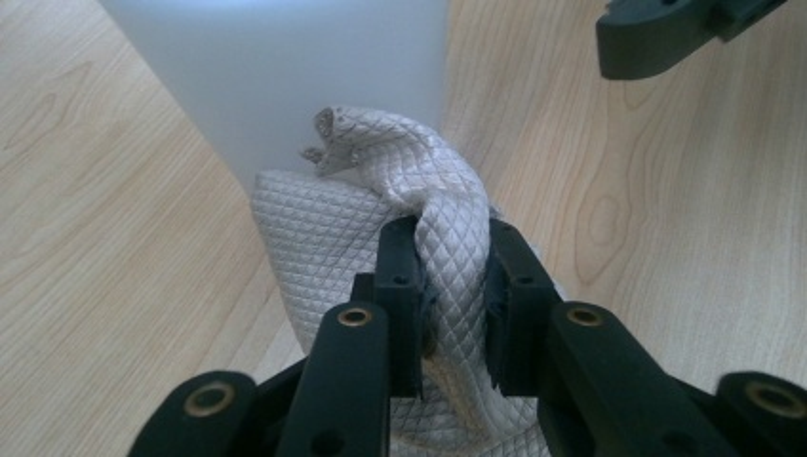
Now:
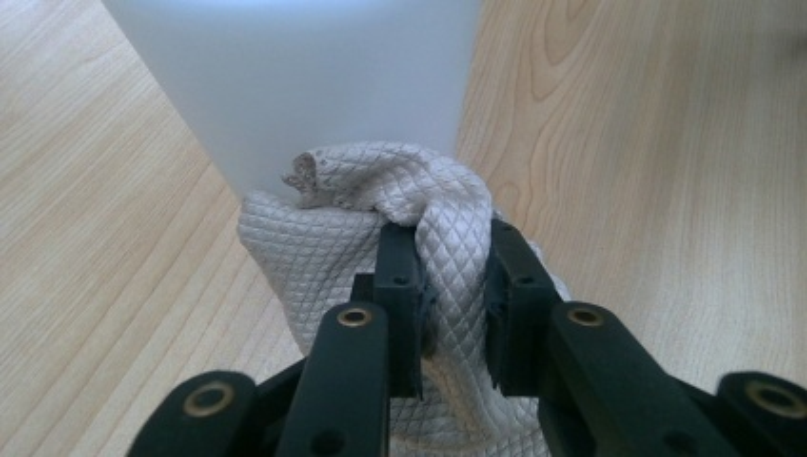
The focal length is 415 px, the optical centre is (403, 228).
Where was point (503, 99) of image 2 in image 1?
[596, 108]
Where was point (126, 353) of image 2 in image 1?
[246, 361]
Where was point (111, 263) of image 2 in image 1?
[223, 274]
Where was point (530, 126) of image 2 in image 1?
[625, 136]
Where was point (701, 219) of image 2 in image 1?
out of view
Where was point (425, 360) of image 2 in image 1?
moved
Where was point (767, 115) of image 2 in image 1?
out of view
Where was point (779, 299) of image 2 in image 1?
out of view
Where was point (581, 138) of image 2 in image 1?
[679, 148]
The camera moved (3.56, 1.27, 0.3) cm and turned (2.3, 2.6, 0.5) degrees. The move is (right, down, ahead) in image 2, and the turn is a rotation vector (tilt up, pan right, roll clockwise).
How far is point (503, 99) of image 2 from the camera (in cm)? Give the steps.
In image 1: (596, 108)
Lens distortion: small
Corrected for the turn = (596, 108) rotated by (-2.3, -2.6, -0.5) degrees = (571, 126)
Parallax in x = 571 - 503 = 68 px
Pixels from centre = 571 - 403 = 168 px
Depth = (focal length * move right - pixels from centre * move ahead) / parallax = (415 * 3.56 - 168 * 0.3) / 68 = (1477.4 - 50.4) / 68 = 1427 / 68 = 21.0 cm
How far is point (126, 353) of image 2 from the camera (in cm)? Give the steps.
In image 1: (246, 361)
Lens distortion: small
Corrected for the turn = (246, 361) rotated by (-2.3, -2.6, -0.5) degrees = (223, 384)
Parallax in x = 223 - 126 = 97 px
Pixels from centre = 223 - 403 = -180 px
Depth = (focal length * move right - pixels from centre * move ahead) / parallax = (415 * 3.56 - (-180) * 0.3) / 97 = (1477.4 - (-54)) / 97 = 1531.4 / 97 = 15.8 cm
